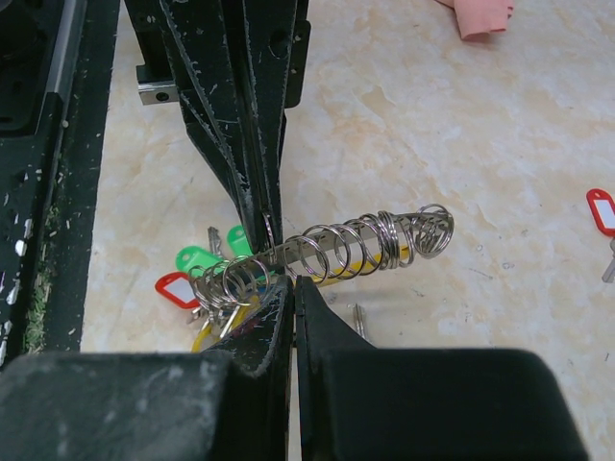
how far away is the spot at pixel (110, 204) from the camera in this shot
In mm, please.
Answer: Around 281 millimetres.
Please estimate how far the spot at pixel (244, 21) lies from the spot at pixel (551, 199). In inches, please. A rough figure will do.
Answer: Around 12 inches.
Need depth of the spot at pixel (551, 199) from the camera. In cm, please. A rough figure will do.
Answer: Around 33 centimetres.
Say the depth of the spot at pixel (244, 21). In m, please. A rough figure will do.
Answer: Around 0.13 metres.
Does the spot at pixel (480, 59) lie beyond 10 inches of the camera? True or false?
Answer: True.
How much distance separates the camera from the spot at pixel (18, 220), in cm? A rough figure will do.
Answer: Around 26 centimetres.
